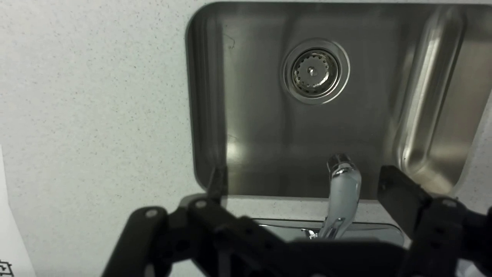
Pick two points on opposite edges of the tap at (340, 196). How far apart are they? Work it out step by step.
Physical size ~ 2.6 cm
Edge pixels: (329, 195), (358, 199)
Size in pixels = sqrt((358 - 329)**2 + (199 - 195)**2) = 29 px
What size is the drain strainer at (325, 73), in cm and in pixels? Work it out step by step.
Physical size ~ 11.8 cm
Edge pixels: (284, 65), (348, 78)
Size in pixels = sqrt((348 - 284)**2 + (78 - 65)**2) = 65 px
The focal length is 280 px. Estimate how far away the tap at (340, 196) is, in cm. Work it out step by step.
Distance from the camera = focal length * physical size / size in pixels = 280 * 2.6 / 29 = 25.1 cm
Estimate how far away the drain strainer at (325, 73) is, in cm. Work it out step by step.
Distance from the camera = focal length * physical size / size in pixels = 280 * 11.8 / 65 = 50.8 cm
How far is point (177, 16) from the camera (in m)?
0.323
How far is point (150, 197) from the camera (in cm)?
43.3
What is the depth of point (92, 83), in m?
0.361
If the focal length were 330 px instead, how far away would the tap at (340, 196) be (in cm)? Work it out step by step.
Distance from the camera = focal length * physical size / size in pixels = 330 * 2.6 / 29 = 29.6 cm
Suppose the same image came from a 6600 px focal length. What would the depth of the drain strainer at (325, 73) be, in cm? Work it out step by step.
Distance from the camera = focal length * physical size / size in pixels = 6600 * 11.8 / 65 = 1198.2 cm
